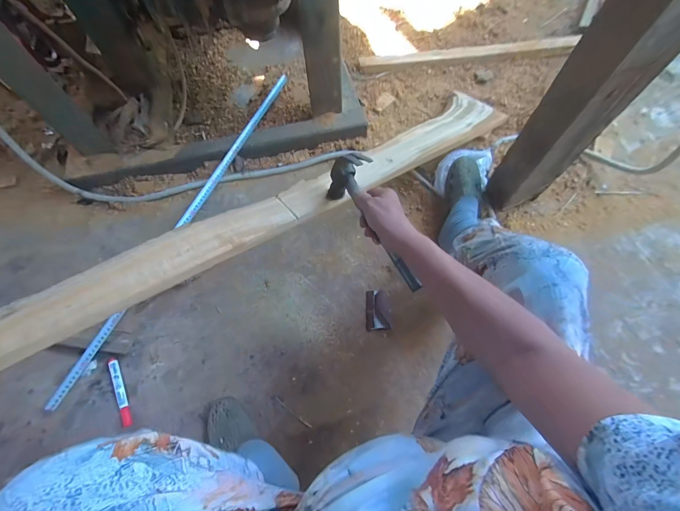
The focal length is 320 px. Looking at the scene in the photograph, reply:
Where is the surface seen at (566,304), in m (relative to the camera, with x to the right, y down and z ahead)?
(0.254, 0.055, 0.359)

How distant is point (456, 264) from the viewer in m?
0.389

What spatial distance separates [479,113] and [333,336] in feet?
2.497

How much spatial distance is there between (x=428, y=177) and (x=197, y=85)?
2.752 feet

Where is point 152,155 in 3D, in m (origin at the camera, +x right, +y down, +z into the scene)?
(-0.524, -0.278, 0.894)

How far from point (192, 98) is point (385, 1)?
88.0 centimetres

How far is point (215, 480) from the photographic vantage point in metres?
0.341

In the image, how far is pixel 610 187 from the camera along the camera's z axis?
924mm

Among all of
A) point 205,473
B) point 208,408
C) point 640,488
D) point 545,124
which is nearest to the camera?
point 640,488

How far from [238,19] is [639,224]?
115.3 centimetres

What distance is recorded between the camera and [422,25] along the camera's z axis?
1.263 meters

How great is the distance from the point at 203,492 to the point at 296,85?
1.058 metres

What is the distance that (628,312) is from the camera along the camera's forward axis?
0.765m

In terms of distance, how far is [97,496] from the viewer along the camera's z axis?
279 mm

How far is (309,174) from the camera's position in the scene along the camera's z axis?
36.94 inches

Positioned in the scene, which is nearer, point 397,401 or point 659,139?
point 397,401

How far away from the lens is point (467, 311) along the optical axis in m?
0.355

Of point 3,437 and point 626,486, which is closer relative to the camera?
point 626,486

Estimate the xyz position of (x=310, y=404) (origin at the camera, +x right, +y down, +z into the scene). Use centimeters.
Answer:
(-6.2, 31.2, 67.1)

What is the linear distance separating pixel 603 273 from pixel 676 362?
0.232 meters

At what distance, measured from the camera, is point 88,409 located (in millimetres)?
687

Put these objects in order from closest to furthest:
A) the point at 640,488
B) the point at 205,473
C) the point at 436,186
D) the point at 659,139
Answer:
the point at 640,488
the point at 205,473
the point at 436,186
the point at 659,139

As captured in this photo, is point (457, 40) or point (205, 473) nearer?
point (205, 473)
